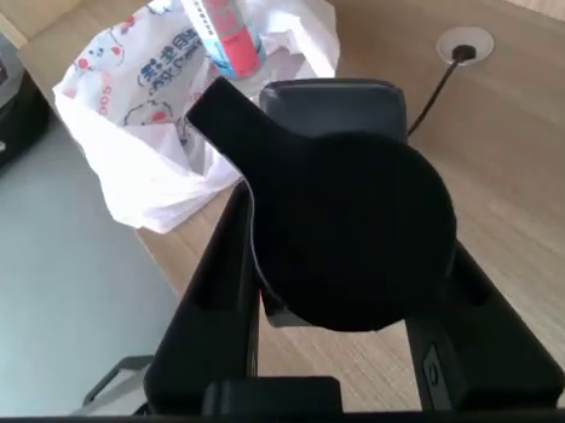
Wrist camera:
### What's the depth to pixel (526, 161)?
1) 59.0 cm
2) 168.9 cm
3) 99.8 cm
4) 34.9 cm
4

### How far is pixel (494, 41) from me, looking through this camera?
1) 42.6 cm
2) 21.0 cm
1

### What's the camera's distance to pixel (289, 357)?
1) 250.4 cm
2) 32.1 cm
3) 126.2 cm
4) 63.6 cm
2

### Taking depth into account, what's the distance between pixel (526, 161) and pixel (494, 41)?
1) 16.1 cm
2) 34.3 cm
1

